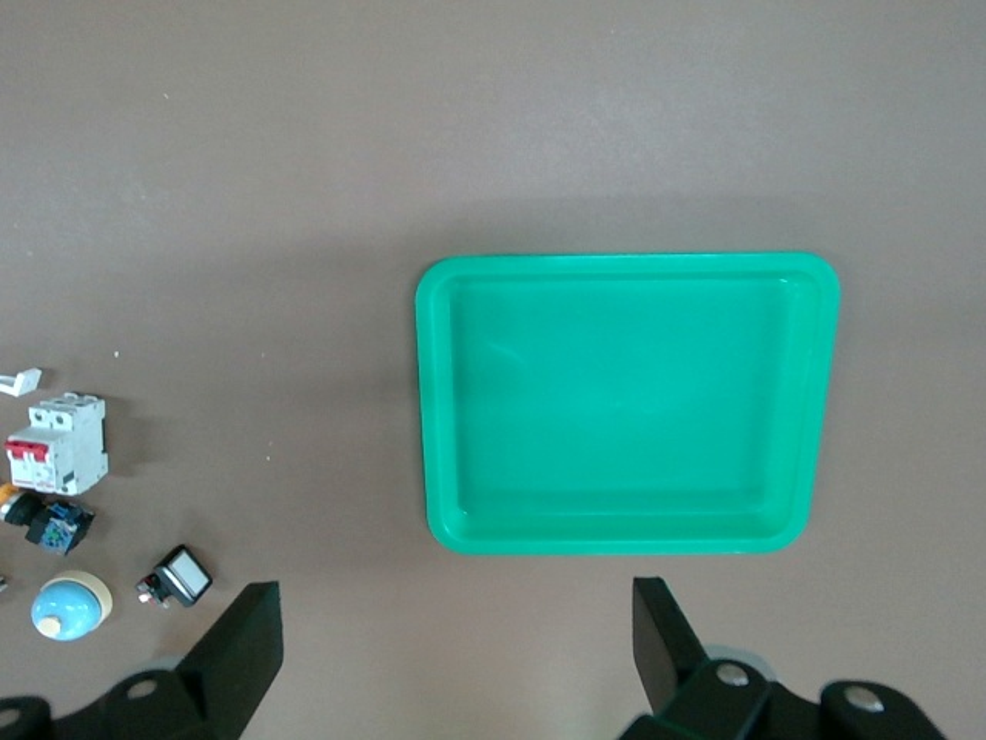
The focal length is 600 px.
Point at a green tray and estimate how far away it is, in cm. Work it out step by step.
Pixel: (624, 404)
Edges: (420, 406), (822, 402)
Span in pixels = √((822 − 420)² + (406 − 402)²) = 402 px
Physical span ≈ 33.4 cm
Distance = focal length × physical span / span in pixels = 600 × 33.4 / 402 = 49.9 cm
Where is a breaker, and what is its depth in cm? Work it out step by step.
Pixel: (56, 455)
Edges: (53, 400), (58, 494)
Span in pixels = √((58 − 53)² + (494 − 400)²) = 94 px
Physical span ≈ 7.9 cm
Distance = focal length × physical span / span in pixels = 600 × 7.9 / 94 = 50.4 cm
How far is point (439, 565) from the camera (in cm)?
56.8
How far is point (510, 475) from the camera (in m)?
0.539
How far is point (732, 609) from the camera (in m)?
0.574
